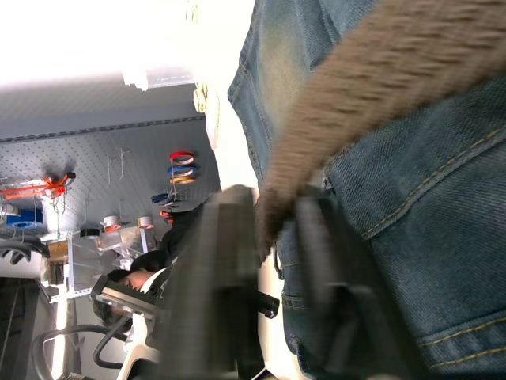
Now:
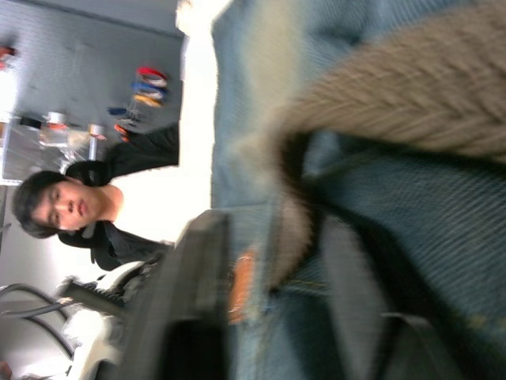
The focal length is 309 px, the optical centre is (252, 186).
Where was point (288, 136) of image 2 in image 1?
moved
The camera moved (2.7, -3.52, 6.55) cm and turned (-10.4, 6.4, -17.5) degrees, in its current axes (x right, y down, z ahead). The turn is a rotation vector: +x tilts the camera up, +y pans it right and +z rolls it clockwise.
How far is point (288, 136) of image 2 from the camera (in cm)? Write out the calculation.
In image 1: it moved, so can't triangulate
Estimated depth ≈ 8.3 cm
